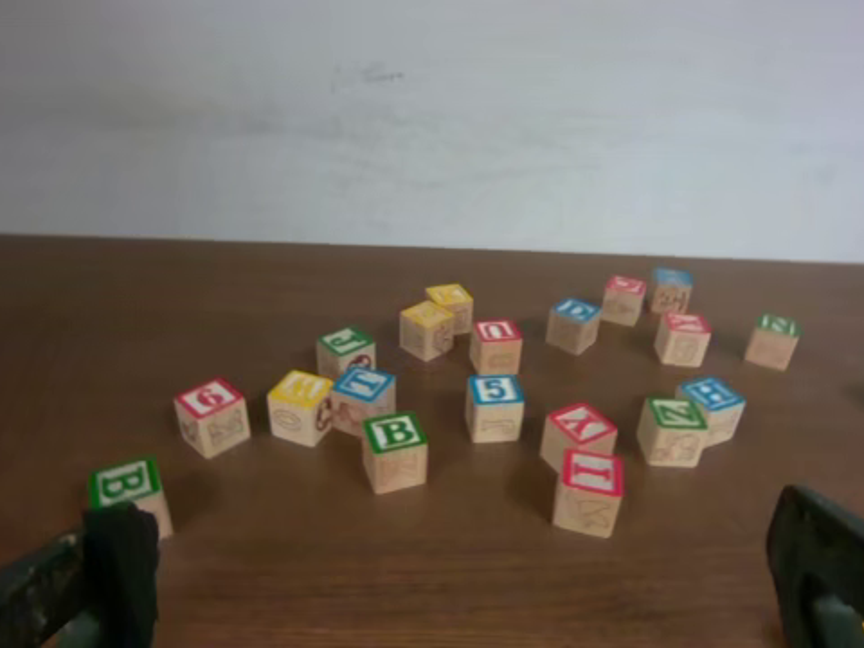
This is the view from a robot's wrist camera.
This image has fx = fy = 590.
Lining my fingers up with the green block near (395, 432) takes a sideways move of 3 cm to the left.
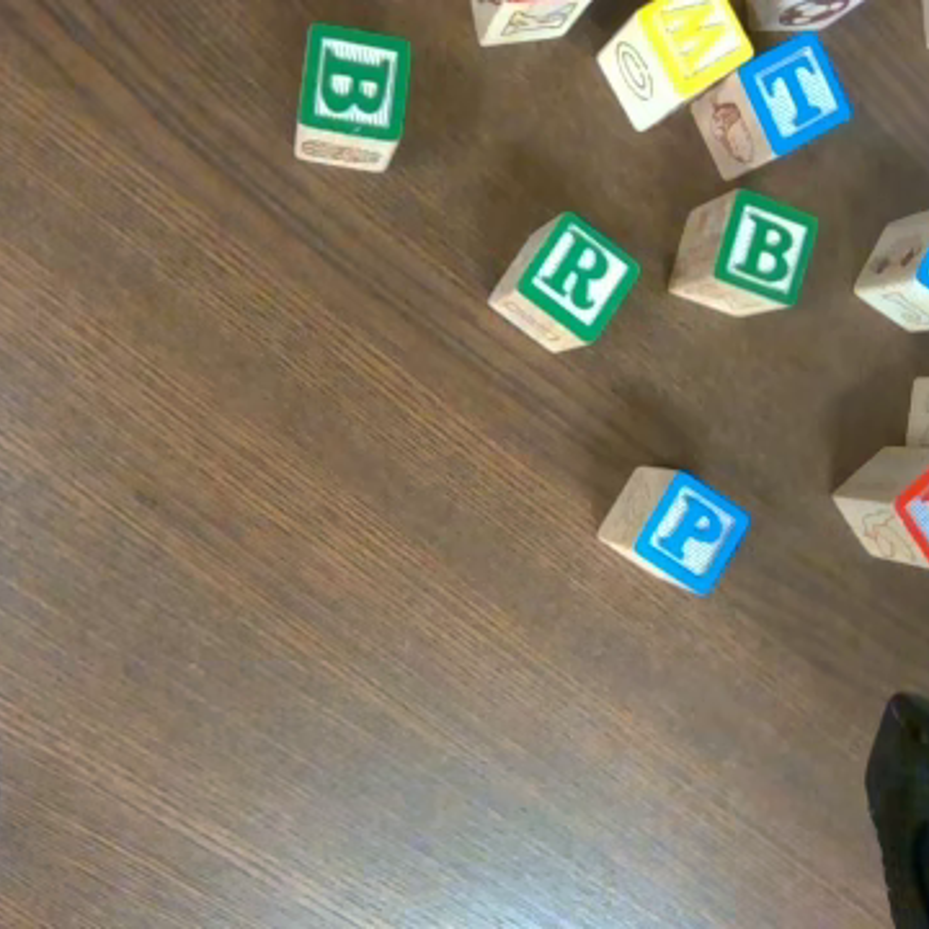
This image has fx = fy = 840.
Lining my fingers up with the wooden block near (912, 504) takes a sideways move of 17 cm to the right.
